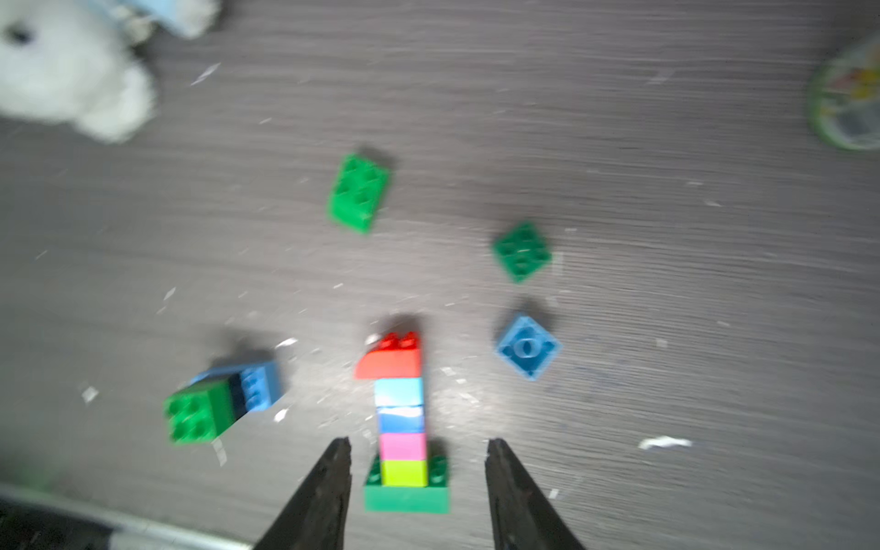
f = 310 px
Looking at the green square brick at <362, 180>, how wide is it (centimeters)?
3.4 cm.
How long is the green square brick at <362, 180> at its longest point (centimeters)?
4.8 cm.
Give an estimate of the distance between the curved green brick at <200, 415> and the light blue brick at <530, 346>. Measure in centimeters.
23.4 cm.
